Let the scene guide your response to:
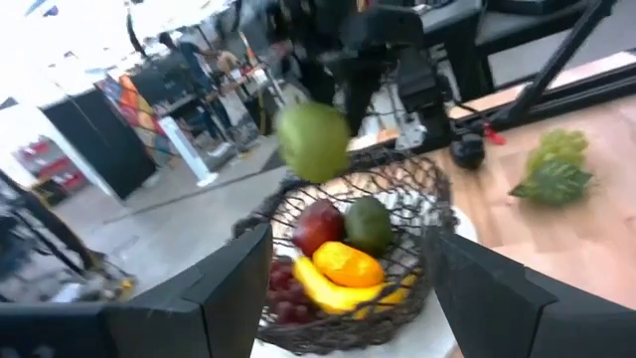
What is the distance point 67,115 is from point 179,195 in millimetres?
1843

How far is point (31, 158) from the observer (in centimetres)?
442.0

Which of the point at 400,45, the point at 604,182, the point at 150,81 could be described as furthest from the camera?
the point at 150,81

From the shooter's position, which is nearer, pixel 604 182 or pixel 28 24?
pixel 604 182

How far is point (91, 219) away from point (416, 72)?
5.608 meters

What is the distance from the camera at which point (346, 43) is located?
258 mm

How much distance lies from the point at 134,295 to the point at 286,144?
2796mm

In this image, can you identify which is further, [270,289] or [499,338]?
[270,289]

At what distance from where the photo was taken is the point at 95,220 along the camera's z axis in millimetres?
4642

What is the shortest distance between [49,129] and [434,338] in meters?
5.252

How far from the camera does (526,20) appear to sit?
838mm

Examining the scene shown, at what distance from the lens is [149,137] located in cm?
491.2

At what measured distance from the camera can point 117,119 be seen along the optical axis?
181.38 inches

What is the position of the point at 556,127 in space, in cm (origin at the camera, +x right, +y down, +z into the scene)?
(37.6, -8.7, 50.9)

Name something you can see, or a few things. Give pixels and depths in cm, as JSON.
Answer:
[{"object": "dark green fruit", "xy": [370, 224], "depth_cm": 41.4}, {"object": "red apple", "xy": [318, 224], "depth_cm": 45.8}, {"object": "banana", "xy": [328, 294], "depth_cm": 36.1}]

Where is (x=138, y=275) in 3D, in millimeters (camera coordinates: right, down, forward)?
(-1573, 811, 2756)

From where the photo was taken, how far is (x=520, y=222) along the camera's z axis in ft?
1.277

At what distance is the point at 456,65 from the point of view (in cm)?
94.2
